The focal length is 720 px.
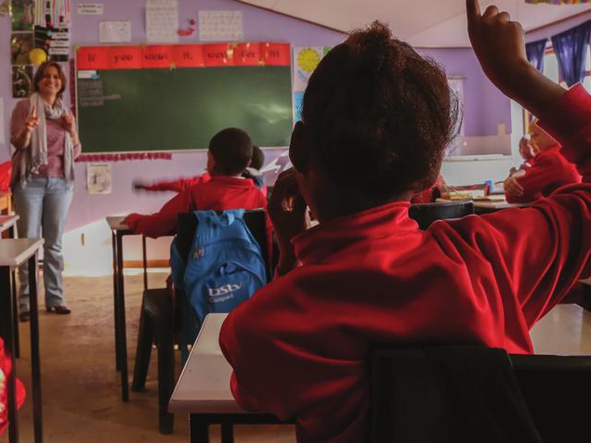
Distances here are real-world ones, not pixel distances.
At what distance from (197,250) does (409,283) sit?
5.88 feet

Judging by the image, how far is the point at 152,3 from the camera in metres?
6.30

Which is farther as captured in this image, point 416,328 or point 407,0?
point 407,0

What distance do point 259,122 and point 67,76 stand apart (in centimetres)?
175

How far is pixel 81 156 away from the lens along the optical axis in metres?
6.29

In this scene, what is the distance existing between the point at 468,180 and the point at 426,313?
239 inches

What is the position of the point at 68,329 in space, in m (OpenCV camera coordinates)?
(-1.36, 0.65, 4.18)

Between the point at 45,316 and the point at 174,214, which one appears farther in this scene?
the point at 45,316

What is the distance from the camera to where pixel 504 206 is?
3.52 m

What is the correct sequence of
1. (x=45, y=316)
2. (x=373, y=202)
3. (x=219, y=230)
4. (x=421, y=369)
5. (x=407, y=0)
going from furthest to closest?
(x=407, y=0) > (x=45, y=316) > (x=219, y=230) > (x=373, y=202) > (x=421, y=369)

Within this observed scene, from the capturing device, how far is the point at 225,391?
96 cm

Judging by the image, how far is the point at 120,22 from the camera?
626cm

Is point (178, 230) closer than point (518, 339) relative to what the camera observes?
No

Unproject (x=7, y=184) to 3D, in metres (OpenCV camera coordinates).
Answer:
(-2.48, -0.32, 6.00)

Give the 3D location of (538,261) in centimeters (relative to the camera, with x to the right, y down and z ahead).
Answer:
(25, 4, 78)

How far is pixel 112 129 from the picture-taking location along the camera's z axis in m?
6.27

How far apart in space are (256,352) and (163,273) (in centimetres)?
570

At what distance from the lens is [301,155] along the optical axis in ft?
2.55

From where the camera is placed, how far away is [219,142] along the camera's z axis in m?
2.73

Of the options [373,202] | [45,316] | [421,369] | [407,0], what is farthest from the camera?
[407,0]

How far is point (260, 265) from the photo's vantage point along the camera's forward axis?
252cm

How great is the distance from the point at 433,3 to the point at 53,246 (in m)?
3.34

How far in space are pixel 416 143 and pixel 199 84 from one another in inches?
229
